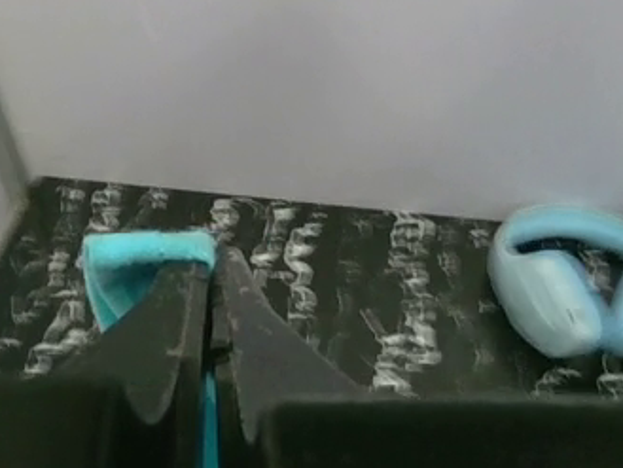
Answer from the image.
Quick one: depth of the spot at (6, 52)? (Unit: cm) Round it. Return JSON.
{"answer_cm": 83}
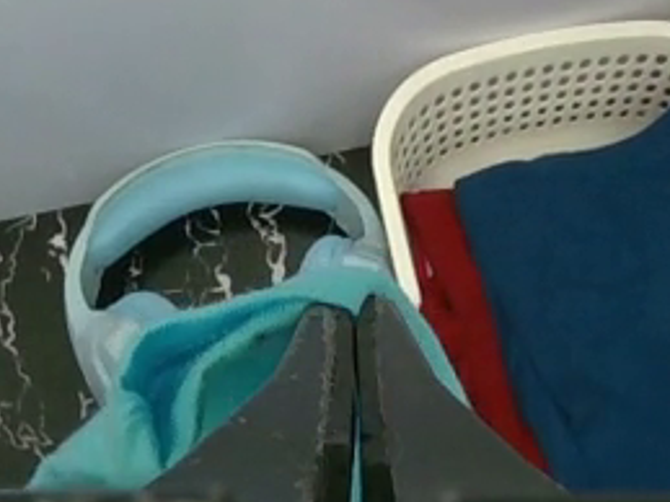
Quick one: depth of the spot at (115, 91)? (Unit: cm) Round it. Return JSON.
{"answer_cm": 55}
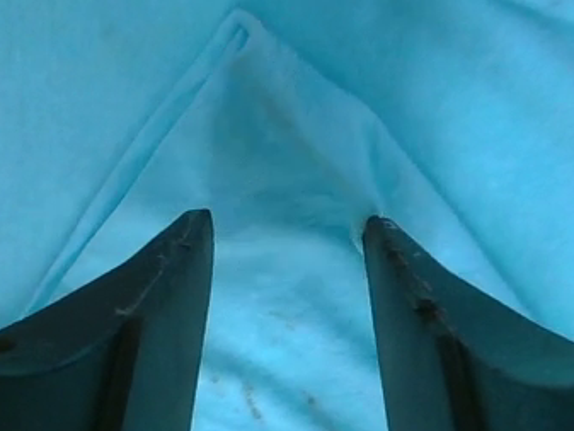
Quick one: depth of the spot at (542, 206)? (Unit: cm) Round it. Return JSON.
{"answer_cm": 17}
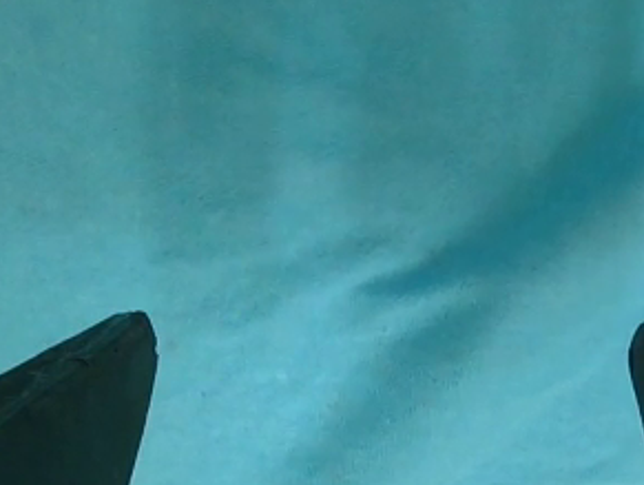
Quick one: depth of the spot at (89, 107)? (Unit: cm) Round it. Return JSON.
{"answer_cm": 16}
